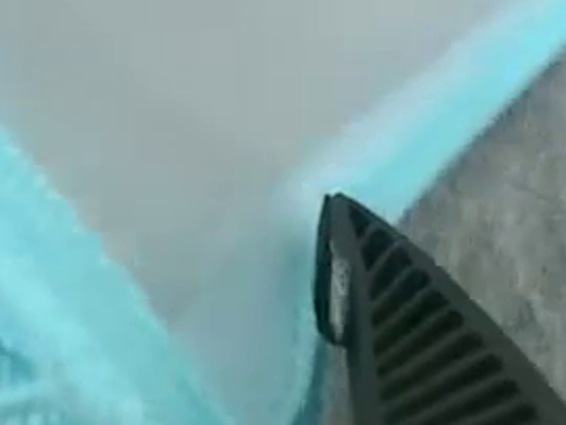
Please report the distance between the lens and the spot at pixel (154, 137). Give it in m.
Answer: about 0.149 metres
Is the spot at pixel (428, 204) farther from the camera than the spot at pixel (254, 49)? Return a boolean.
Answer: true
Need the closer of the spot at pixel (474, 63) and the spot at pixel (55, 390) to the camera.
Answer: the spot at pixel (55, 390)
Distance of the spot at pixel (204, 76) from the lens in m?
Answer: about 0.156 metres
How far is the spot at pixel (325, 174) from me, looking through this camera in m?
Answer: about 0.158 metres
